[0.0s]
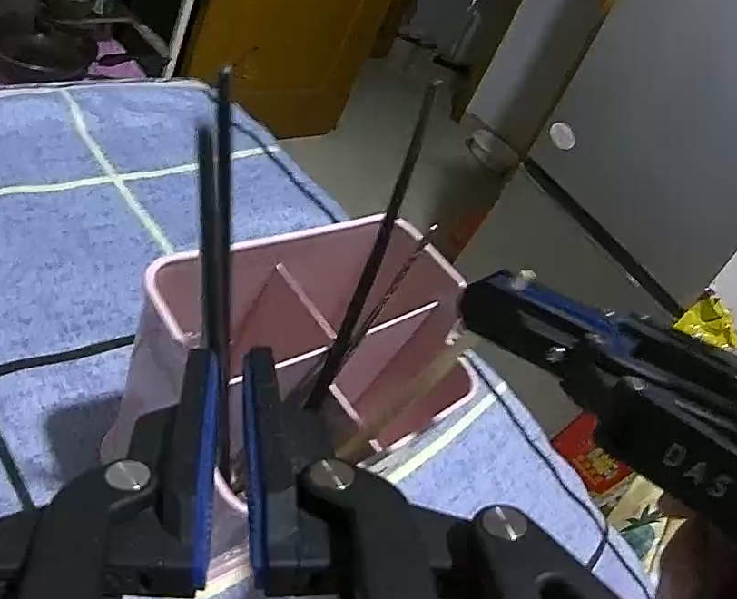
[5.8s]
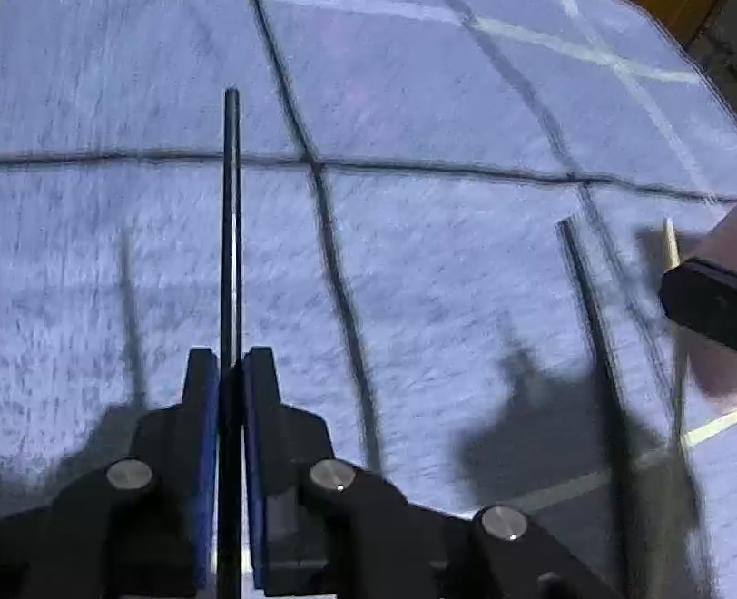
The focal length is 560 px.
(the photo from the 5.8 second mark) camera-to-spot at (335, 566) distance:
2.9in
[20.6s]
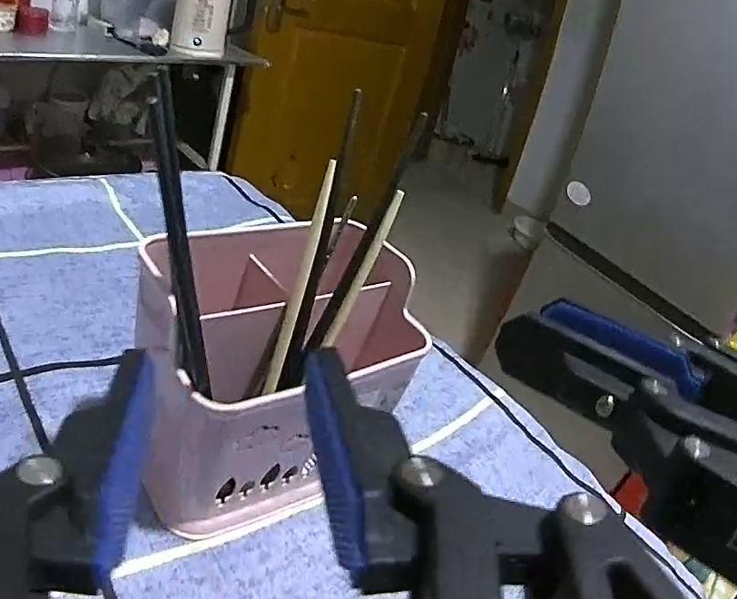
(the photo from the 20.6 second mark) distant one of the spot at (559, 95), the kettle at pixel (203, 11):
the spot at (559, 95)
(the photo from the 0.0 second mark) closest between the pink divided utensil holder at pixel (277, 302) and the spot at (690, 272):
the pink divided utensil holder at pixel (277, 302)
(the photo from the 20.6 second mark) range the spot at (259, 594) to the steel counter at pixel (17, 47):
48.8in
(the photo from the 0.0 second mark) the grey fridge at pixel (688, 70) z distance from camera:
34.8in
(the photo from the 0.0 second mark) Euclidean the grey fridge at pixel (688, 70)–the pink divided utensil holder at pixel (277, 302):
39.9in
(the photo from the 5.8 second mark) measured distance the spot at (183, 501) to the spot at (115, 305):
4.7in
